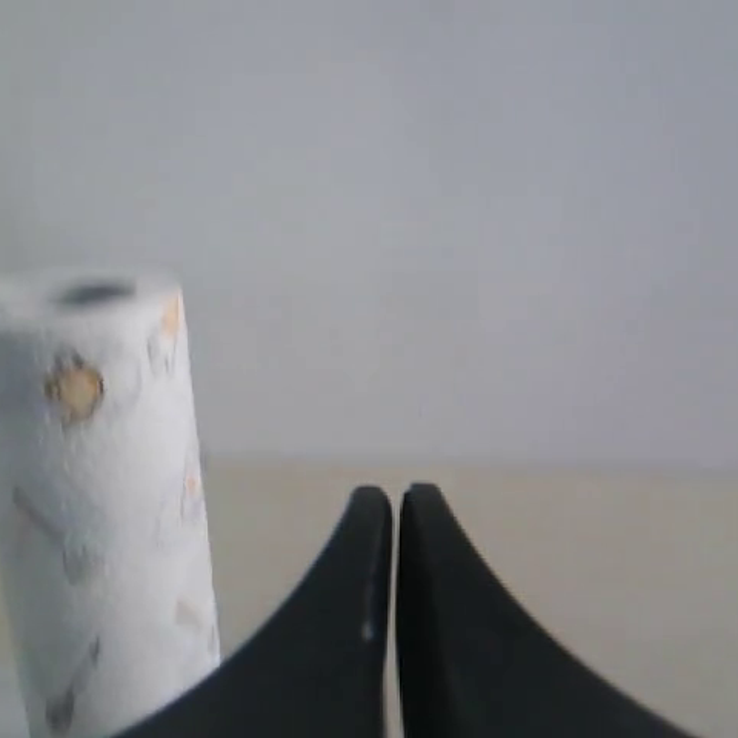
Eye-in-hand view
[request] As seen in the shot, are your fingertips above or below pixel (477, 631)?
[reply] Above.
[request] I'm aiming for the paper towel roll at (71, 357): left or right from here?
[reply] left
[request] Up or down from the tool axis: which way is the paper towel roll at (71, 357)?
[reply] Down.
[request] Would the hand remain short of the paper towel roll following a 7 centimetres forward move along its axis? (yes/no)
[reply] Yes.
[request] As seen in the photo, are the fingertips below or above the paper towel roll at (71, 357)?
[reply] Below.
